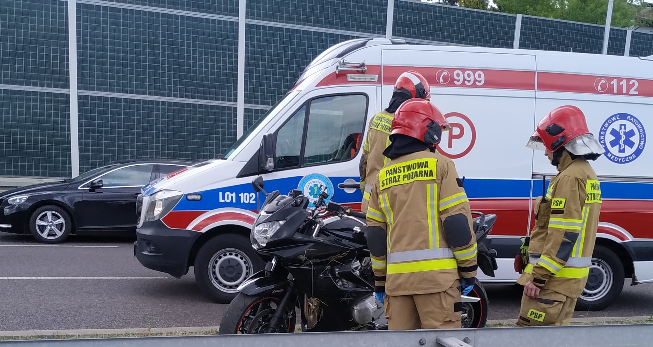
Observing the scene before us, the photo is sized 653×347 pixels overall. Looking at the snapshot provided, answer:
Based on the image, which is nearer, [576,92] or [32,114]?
[576,92]

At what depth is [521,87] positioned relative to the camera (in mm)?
6922

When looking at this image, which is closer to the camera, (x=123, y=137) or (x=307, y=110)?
(x=307, y=110)

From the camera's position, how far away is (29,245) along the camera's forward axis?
35.2 feet

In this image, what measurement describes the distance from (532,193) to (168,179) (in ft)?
13.4

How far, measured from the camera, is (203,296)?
7.40 meters

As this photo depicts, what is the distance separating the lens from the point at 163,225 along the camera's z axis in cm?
691

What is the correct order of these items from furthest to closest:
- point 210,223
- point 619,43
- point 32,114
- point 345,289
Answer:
1. point 619,43
2. point 32,114
3. point 210,223
4. point 345,289

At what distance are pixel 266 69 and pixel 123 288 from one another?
10.5 metres

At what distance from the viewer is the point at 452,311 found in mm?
3622

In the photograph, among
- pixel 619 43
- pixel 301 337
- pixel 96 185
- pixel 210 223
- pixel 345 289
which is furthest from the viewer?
pixel 619 43

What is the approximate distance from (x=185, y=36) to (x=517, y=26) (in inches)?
375

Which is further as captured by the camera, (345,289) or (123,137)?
(123,137)

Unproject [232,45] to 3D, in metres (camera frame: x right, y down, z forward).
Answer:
(-2.47, -3.38, 17.02)

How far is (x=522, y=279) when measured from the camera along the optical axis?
157 inches

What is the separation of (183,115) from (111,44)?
7.94 ft

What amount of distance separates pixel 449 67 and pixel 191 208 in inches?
126

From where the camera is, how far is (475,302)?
4.91 metres

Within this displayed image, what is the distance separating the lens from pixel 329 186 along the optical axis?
6725 mm

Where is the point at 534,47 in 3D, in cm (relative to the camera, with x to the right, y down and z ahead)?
(616, -373, 1819)

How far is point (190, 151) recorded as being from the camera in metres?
17.0

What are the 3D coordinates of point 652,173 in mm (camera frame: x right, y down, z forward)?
(3773, -1, 6959)

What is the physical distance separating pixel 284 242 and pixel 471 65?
3.59 metres
